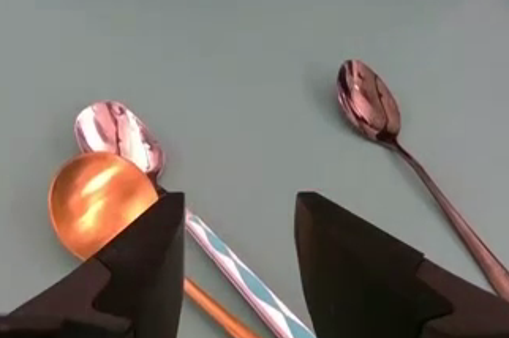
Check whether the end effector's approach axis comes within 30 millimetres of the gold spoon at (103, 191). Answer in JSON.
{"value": false}
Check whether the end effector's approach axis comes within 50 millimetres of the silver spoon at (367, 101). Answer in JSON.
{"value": false}
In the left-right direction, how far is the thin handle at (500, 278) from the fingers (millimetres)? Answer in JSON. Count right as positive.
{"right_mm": 136}
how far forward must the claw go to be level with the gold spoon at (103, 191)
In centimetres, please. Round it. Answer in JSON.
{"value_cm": 10}
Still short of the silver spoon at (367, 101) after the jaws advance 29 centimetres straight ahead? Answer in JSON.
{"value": false}
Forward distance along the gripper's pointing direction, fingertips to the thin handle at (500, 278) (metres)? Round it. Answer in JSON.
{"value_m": 0.10}
